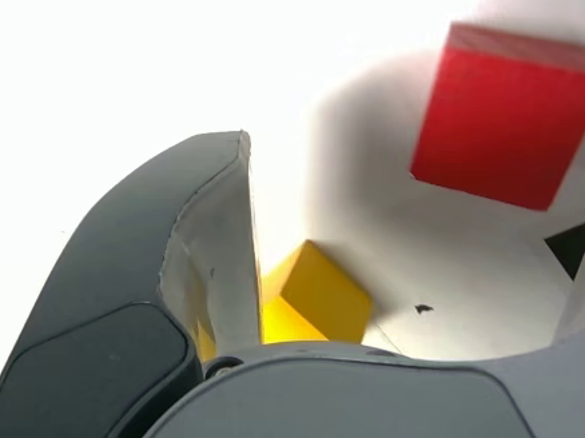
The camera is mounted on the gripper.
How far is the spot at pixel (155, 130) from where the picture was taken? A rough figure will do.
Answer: It's about 226 millimetres away.
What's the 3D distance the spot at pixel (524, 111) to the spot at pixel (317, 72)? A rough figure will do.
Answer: Looks like 77 millimetres.
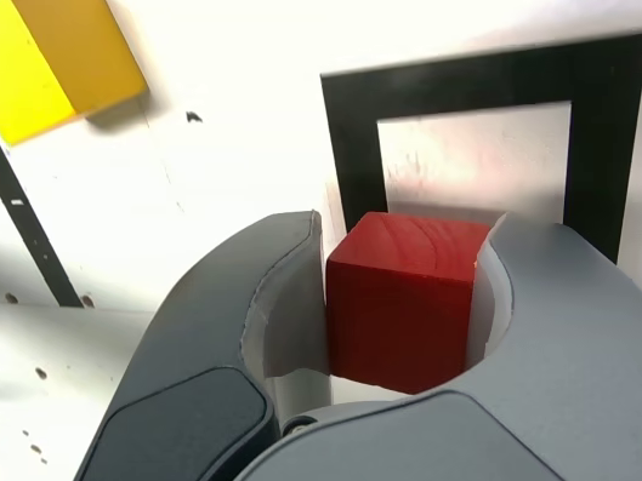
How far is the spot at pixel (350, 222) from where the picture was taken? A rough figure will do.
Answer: It's about 192 millimetres away.
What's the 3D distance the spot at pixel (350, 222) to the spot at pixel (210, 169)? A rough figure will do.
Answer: Looks like 63 millimetres.
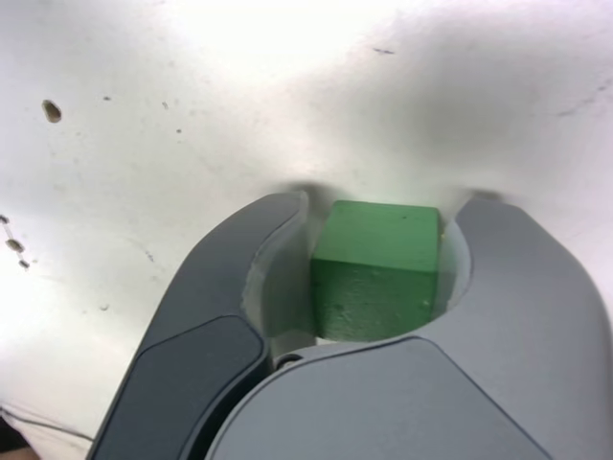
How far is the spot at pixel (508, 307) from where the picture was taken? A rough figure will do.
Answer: It's about 67 millimetres away.
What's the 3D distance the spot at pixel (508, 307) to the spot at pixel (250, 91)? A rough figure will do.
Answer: Looks like 111 millimetres.
